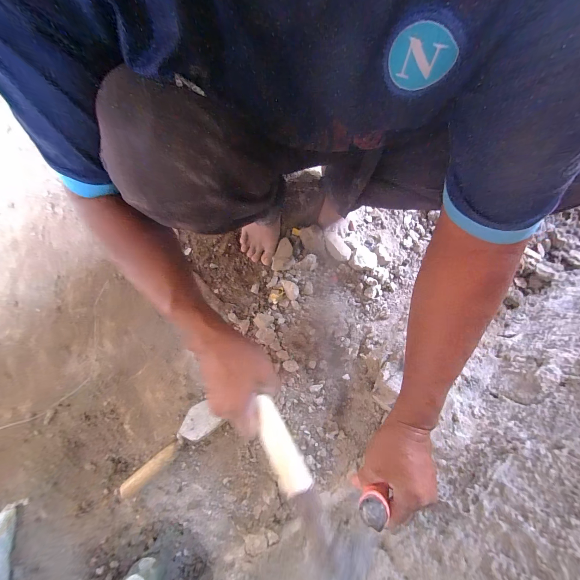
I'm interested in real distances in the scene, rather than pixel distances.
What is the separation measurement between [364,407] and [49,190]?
3.027ft

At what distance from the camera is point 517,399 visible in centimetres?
40.5

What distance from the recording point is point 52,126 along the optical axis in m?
0.207

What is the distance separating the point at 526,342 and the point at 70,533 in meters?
0.973

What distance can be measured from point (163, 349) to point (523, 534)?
1.995ft

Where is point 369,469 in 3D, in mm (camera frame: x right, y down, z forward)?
(99, 223, 309)

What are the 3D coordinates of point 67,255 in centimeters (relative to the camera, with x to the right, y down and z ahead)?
(-53.9, -8.4, 60.3)

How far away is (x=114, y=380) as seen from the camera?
0.541m

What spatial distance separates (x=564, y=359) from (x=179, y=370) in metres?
0.712

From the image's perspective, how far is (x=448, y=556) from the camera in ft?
0.863

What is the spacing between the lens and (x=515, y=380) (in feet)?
1.454

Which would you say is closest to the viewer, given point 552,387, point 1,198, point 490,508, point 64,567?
point 490,508

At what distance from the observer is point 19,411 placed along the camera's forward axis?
1.719 ft

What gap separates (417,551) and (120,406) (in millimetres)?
564

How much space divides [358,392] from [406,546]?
0.249 m

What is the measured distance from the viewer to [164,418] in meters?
0.525

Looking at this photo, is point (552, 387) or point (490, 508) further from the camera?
point (552, 387)

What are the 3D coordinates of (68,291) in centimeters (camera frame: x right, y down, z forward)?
(-51.6, 0.5, 58.1)

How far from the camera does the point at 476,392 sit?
476mm

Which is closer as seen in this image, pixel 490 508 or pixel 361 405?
pixel 490 508

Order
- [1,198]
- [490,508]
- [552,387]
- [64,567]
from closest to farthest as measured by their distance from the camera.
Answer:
1. [490,508]
2. [552,387]
3. [64,567]
4. [1,198]

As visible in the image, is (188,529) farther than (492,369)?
No

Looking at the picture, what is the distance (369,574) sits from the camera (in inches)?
11.65
